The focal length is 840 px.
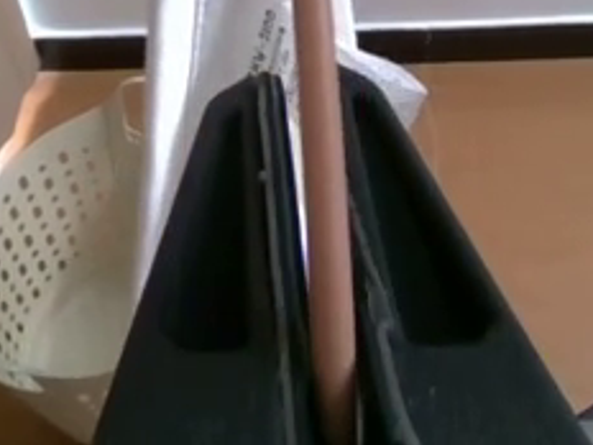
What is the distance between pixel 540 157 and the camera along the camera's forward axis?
149.9cm

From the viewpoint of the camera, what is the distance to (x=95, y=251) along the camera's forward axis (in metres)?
1.280

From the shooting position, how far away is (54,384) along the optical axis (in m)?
1.010

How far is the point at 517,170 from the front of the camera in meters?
1.489

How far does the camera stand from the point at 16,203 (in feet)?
3.868

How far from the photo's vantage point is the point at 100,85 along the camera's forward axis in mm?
1624

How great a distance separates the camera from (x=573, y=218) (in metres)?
1.418
